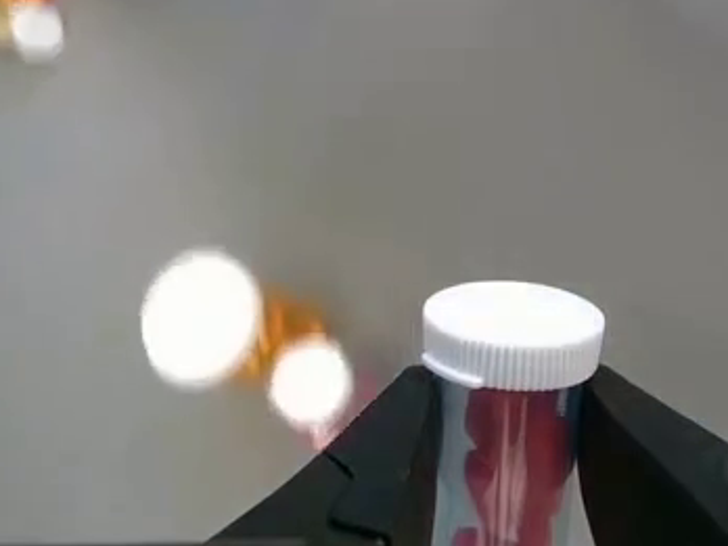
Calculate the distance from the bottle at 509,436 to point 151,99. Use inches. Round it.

13

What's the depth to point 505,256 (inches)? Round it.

11

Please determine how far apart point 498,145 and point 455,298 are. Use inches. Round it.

8

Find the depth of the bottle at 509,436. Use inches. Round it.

4

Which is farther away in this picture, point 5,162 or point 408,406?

point 5,162

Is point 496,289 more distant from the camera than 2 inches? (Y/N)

Y.

